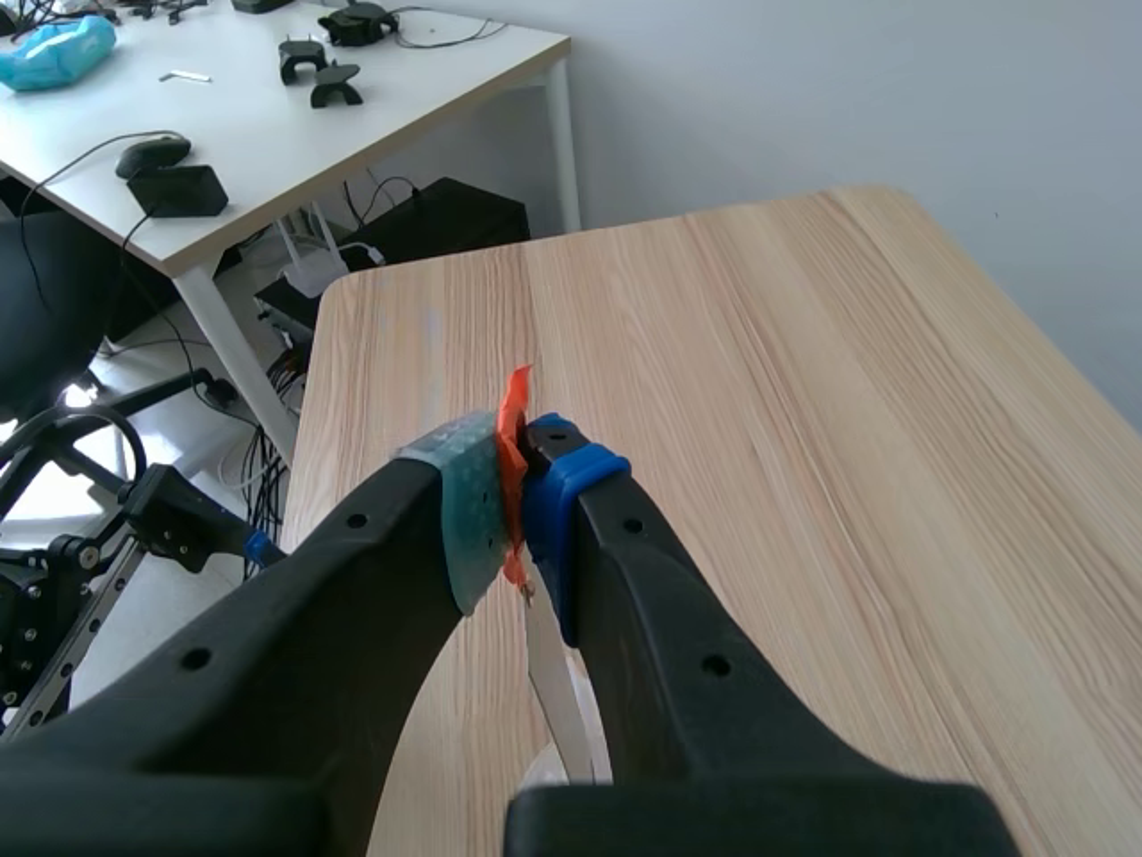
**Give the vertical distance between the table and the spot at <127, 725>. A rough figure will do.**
35 cm.

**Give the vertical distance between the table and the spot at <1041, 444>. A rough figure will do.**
0 cm.

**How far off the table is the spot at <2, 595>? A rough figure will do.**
16 cm.

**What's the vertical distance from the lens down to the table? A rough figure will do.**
40 cm.

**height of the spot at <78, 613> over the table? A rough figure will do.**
13 cm.

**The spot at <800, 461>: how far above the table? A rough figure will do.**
0 cm.

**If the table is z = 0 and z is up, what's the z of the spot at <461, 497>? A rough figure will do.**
32 cm.

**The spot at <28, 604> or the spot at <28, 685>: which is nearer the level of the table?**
The spot at <28, 685>.

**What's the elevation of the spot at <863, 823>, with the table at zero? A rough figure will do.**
35 cm.

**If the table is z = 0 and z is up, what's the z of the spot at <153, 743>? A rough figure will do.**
35 cm.

